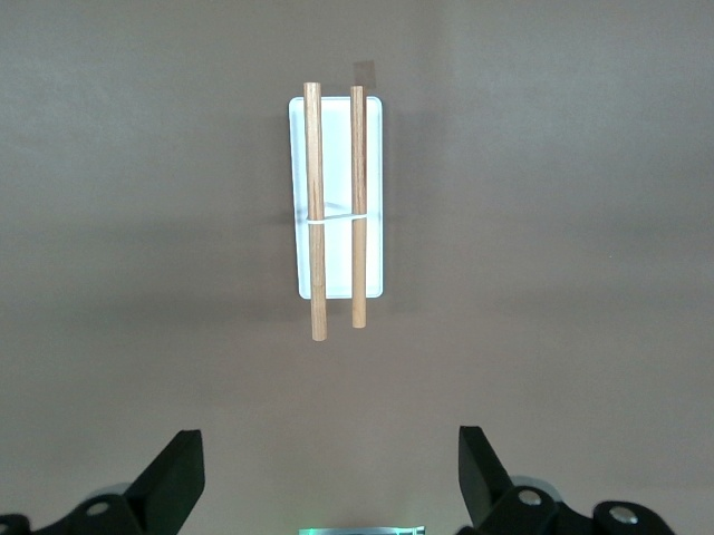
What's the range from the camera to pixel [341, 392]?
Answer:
Approximately 595 millimetres.
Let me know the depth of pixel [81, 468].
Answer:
Estimated at 609 millimetres.
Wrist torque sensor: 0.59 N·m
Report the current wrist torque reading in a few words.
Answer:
0.59 N·m
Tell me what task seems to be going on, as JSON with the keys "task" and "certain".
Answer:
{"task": "picking up or placing the sticks on the white tray", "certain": false}
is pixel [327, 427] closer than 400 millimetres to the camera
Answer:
No
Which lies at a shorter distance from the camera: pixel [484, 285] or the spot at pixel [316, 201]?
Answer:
The spot at pixel [316, 201] sits closer.
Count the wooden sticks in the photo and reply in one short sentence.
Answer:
There are two wooden sticks.
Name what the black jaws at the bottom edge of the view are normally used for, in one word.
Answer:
Gripping
